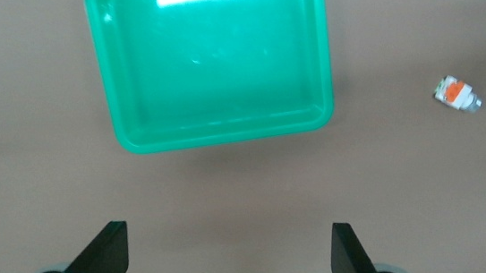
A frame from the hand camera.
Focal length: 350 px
Q: Shift needed to aim at the green tray near 212,51, excluding any forward motion (inches)? Return JSON. Use signs: + is right and down.
A: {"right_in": -2.0, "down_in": -4.1}
Q: Along the viewing direction, how far away is the green tray near 212,51 (inches)? Return JSON.
A: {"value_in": 20.6}
